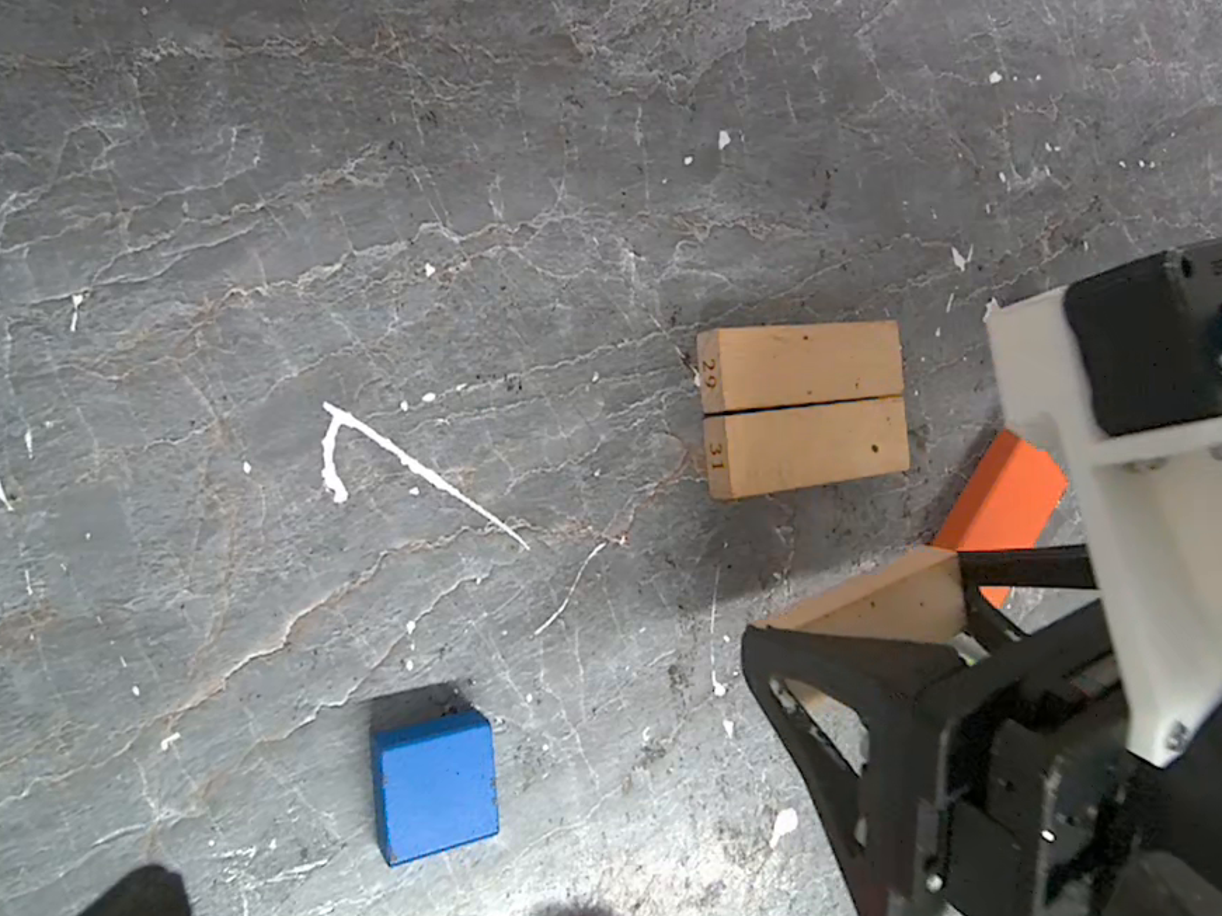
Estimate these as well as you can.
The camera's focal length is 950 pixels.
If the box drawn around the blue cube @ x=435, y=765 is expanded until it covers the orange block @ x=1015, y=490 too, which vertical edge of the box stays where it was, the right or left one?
left
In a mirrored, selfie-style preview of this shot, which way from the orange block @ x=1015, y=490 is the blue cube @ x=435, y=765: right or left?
right
